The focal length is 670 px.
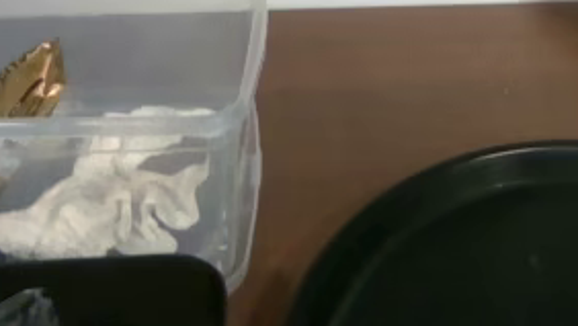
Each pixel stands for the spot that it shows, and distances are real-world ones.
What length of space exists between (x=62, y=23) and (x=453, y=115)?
0.271 m

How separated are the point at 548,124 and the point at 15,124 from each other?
35.2 cm

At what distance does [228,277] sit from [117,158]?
89 millimetres

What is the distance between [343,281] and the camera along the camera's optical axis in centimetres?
33.6

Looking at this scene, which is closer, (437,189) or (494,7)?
(437,189)

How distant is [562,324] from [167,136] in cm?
20.5

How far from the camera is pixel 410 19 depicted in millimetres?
611

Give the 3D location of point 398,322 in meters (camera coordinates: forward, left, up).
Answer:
(0.322, -0.053, -0.075)

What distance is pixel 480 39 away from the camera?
0.578m

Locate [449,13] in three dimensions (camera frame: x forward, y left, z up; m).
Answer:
(0.625, -0.157, 0.146)

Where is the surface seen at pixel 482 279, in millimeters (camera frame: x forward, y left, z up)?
(341, -100, -60)

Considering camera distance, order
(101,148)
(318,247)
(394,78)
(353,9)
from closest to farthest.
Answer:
(101,148) → (318,247) → (394,78) → (353,9)

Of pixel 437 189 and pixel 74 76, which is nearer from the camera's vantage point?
pixel 437 189

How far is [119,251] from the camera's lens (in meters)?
0.311

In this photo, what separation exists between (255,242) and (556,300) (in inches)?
6.34

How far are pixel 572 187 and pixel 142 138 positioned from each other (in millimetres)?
263

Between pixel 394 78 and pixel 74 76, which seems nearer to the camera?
pixel 74 76

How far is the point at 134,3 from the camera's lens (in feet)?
1.405

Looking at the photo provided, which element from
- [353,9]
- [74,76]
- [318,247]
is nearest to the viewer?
[318,247]

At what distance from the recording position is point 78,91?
466 millimetres

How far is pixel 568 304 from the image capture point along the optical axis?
32.5 cm

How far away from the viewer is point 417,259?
0.355 metres

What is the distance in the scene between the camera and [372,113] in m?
0.479
